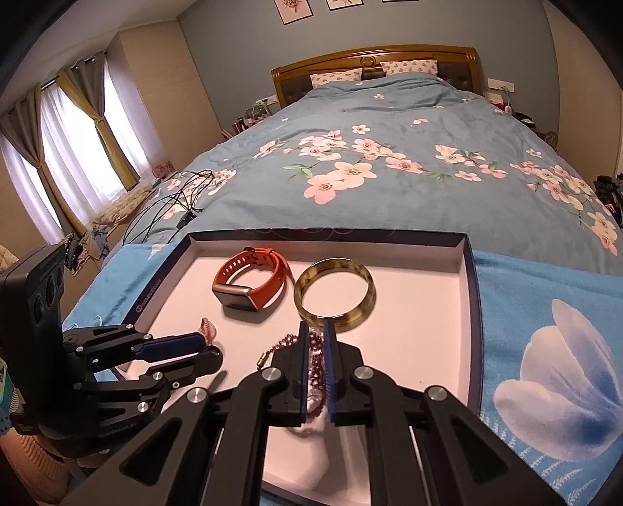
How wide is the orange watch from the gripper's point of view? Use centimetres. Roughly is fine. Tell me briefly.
That'd be about 7 centimeters.
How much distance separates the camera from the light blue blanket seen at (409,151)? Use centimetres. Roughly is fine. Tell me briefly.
The camera is 55 centimeters from the light blue blanket seen at (409,151).
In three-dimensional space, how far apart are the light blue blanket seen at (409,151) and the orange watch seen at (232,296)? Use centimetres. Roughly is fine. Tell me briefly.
About 60 centimeters apart.
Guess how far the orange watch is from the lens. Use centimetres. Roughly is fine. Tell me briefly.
I'd estimate 19 centimeters.
